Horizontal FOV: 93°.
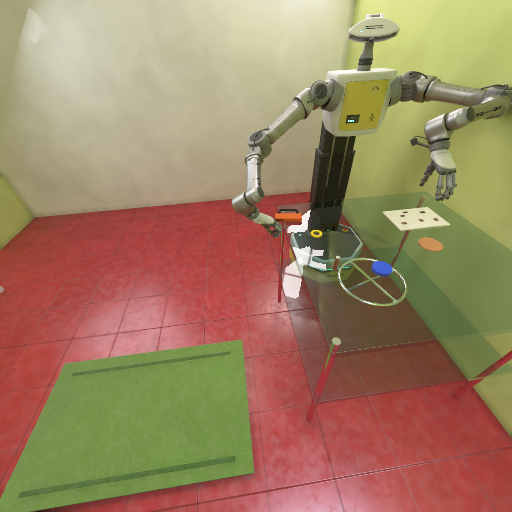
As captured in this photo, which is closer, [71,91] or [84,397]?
[84,397]

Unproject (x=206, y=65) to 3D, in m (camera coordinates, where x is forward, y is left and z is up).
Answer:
(2.141, 0.442, 1.703)

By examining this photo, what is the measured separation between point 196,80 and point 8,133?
1.872 m

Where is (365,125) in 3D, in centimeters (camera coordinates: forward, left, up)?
(127.2, -58.1, 69.3)

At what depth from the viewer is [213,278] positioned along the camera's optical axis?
78.71 inches

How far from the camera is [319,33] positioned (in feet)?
6.872

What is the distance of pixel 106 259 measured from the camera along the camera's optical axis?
223.4cm

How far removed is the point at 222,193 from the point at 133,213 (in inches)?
42.57

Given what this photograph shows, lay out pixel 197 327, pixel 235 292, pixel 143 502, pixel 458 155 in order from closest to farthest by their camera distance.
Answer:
pixel 143 502
pixel 458 155
pixel 197 327
pixel 235 292

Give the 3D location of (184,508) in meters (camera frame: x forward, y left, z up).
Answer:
(1.007, 0.301, -1.061)

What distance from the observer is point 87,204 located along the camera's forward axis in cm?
283.9

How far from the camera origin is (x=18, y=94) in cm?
211.1

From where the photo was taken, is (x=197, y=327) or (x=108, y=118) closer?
(x=197, y=327)

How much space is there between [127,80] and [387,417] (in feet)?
10.311

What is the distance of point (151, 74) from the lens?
213.4cm

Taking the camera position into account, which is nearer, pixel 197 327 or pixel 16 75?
pixel 197 327

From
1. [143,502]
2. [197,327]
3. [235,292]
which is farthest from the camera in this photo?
[235,292]

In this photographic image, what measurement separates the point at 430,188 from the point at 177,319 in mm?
1848

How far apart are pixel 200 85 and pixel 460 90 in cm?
203.4

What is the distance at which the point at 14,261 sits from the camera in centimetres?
226.3

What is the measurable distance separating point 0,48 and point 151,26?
1213mm

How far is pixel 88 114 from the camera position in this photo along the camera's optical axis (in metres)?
2.268

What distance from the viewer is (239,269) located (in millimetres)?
2068
